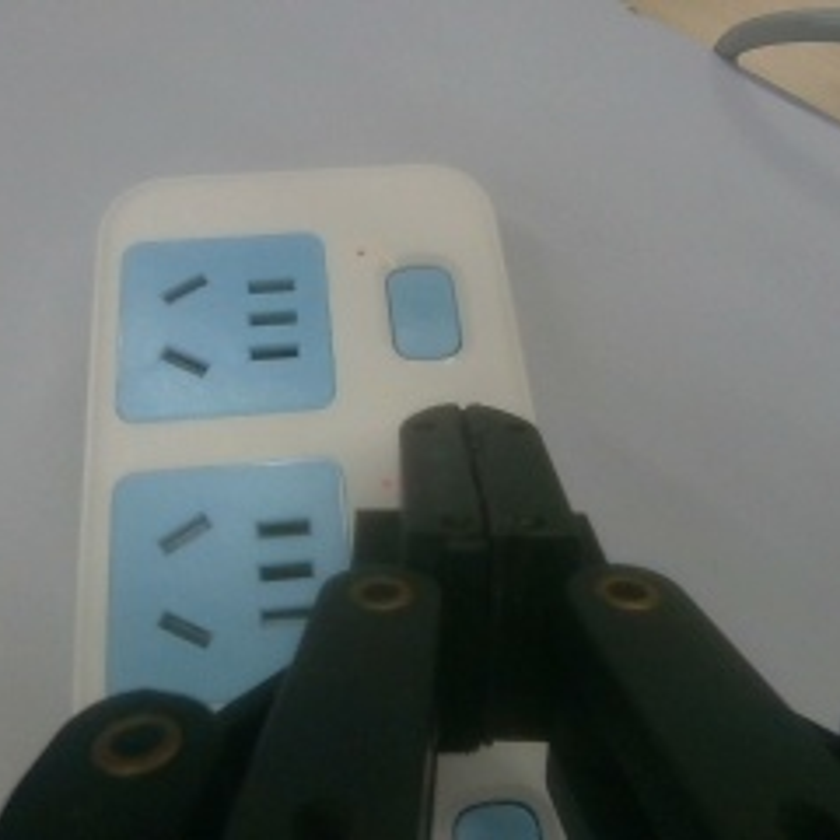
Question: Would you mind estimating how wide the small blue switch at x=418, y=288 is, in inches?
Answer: The small blue switch at x=418, y=288: about 0.4 inches.

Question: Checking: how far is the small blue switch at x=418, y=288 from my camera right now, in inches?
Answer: Somewhere near 5.1 inches.

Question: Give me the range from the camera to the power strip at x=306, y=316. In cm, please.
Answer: Roughly 12.7 centimetres from the viewpoint.

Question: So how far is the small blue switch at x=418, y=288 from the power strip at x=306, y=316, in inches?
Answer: Somewhere around 0.8 inches.

